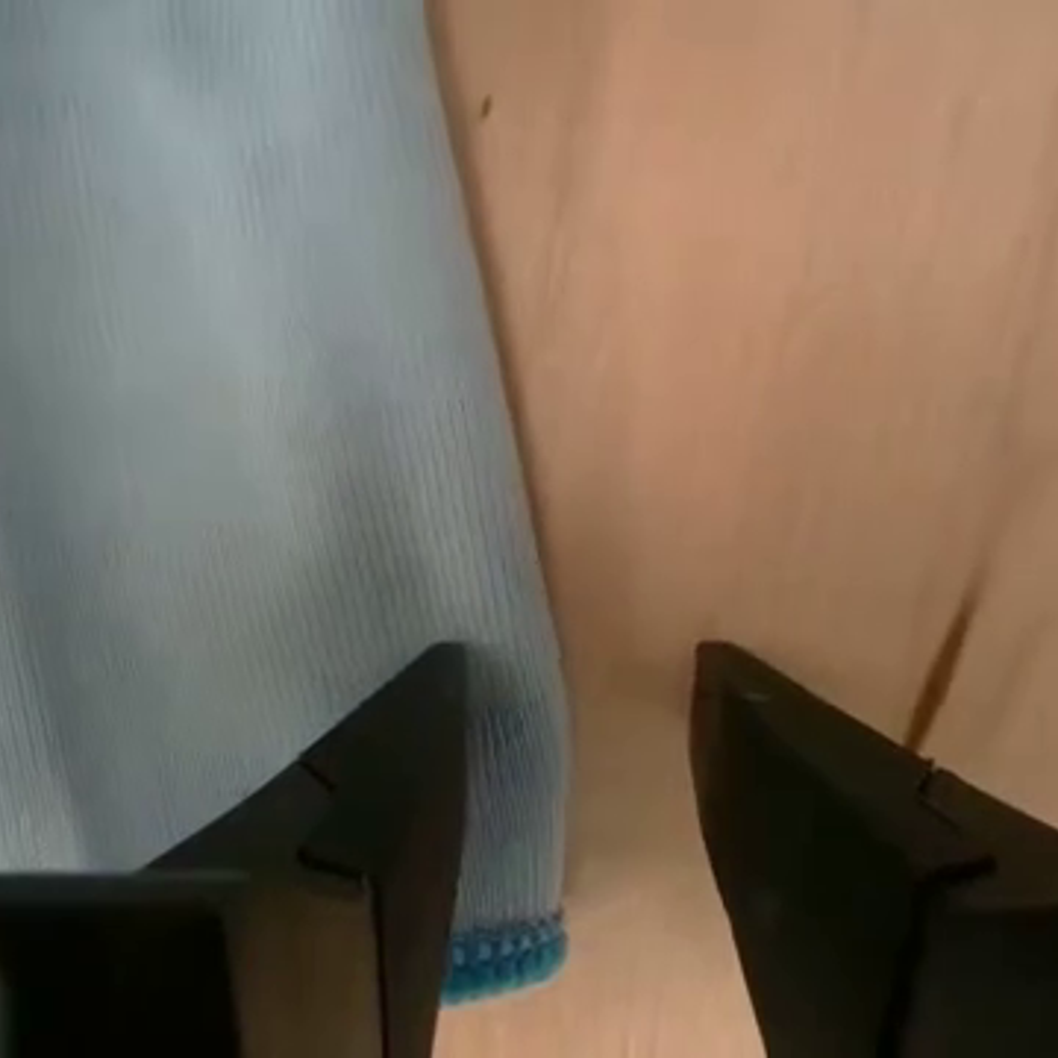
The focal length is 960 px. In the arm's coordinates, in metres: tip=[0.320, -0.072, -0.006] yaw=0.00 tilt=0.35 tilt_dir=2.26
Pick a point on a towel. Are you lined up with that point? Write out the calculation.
Towel: at (27, 471)
Spot straight below the gripper: (572, 705)
Error right in the picture: about -0.061 m
Error up in the picture: about 0.027 m
Picture right, in the arm's axes = (cos(yaw), sin(yaw)) = (cos(0.00), sin(0.00)) = (1.000, 0.000)
Picture up, in the arm's axes = (-sin(yaw), cos(yaw)) = (0.000, 1.000)
Move = error right * picture right + error up * picture up = -0.061 * (1.000, 0.000) + 0.027 * (0.000, 1.000) = (-0.061, 0.027) m
New position = tip + move = (0.320, -0.072) + (-0.061, 0.027) = (0.259, -0.045) m
Length of the move = sqrt((-0.061)^2 + 0.027^2) = 0.067 m
Lined up (within 0.02 m)? 0.067 >= 0.02, so no
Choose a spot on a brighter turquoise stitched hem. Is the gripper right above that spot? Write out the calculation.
Brighter turquoise stitched hem: at (506, 956)
Spot straight below the gripper: (572, 705)
Error right in the picture: about -0.007 m
Error up in the picture: about -0.031 m
Picture right, in the arm's axes = (cos(yaw), sin(yaw)) = (cos(0.00), sin(0.00)) = (1.000, 0.000)
Picture up, in the arm's axes = (-sin(yaw), cos(yaw)) = (0.000, 1.000)
Move = error right * picture right + error up * picture up = -0.007 * (1.000, 0.000) + (-0.031) * (0.000, 1.000) = (-0.007, -0.031) m
New position = tip + move = (0.320, -0.072) + (-0.007, -0.031) = (0.313, -0.103) m
Length of the move = sqrt((-0.007)^2 + (-0.031)^2) = 0.032 m
Lined up (within 0.02 m)? 0.032 >= 0.02, so no
